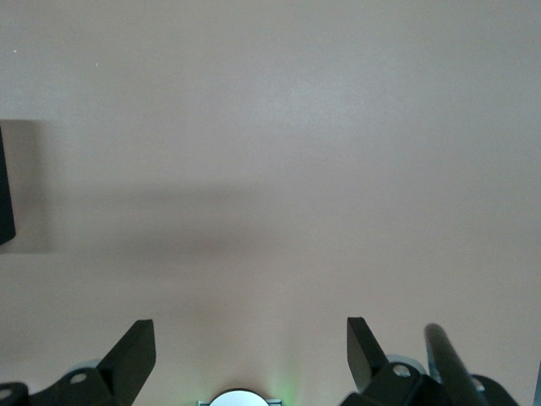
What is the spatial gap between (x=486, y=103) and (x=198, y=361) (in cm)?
78.1

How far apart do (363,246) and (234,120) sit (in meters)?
0.355

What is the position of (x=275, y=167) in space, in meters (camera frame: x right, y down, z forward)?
(0.005, -0.071, 0.623)

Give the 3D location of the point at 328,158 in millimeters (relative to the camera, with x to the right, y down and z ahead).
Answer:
(106, -87, 623)

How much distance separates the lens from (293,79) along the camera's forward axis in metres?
0.591

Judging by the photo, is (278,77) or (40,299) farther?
(40,299)

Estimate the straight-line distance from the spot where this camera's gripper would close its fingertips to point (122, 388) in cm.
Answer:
6.4

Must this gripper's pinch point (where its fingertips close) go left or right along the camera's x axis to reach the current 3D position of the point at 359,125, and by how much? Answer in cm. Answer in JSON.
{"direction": "right", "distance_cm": 17.4}

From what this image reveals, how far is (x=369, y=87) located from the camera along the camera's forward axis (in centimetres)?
59.9

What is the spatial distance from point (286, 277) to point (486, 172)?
448 mm

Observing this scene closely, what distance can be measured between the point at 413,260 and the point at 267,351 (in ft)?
1.200

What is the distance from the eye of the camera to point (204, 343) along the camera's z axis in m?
0.696

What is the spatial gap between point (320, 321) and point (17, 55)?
759 mm

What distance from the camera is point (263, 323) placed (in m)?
0.691

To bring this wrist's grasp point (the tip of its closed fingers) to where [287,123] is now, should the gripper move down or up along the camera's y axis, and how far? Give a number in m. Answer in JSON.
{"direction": "up", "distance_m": 0.210}

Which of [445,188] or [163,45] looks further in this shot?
[445,188]

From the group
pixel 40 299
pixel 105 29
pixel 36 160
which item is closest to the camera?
pixel 105 29

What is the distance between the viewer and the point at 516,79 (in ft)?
1.984

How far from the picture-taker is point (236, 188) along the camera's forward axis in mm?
629

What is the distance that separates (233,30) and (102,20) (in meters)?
0.226

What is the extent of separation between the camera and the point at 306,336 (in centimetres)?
70.0

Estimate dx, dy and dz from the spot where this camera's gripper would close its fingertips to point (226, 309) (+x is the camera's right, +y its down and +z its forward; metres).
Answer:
(-0.086, 0.159, 0.517)

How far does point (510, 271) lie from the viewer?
2.248 ft

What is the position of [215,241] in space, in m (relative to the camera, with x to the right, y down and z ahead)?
(-0.114, 0.074, 0.649)

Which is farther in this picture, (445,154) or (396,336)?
(396,336)

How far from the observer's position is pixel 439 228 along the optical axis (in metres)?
0.660

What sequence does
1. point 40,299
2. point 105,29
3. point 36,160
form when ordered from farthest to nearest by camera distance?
point 40,299, point 36,160, point 105,29
